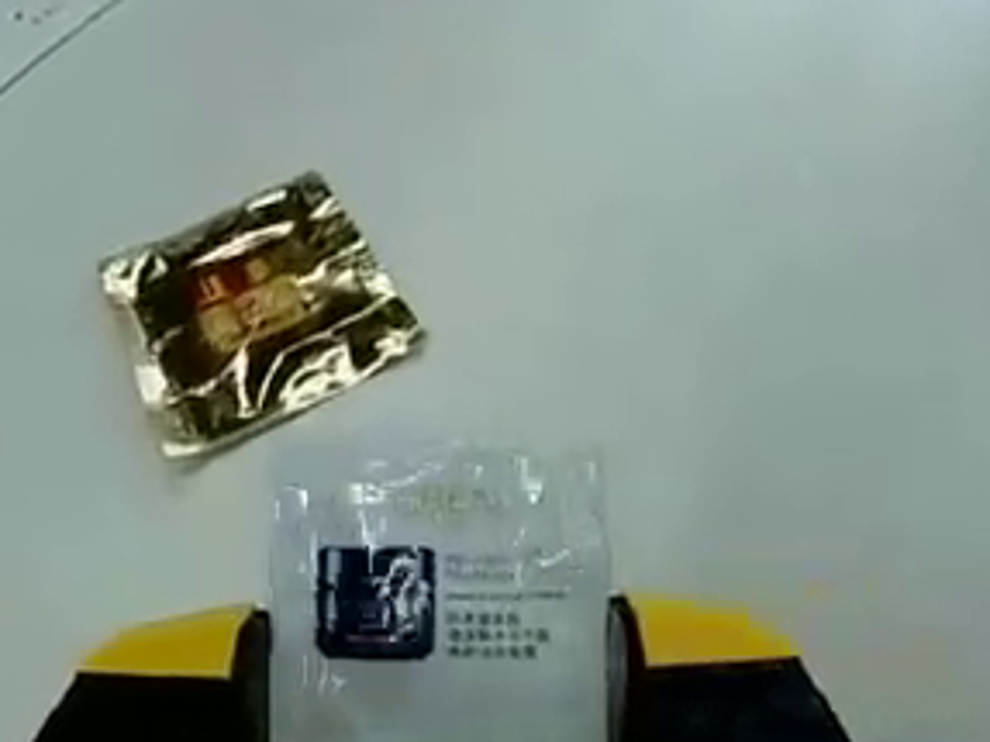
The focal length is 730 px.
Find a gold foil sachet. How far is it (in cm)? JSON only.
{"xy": [250, 308], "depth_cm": 16.8}
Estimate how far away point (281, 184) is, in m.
0.195
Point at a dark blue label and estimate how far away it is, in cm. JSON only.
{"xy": [377, 605], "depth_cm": 12.8}
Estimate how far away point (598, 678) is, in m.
0.118
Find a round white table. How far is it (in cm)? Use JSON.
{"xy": [760, 94], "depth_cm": 21.9}
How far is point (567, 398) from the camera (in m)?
0.155
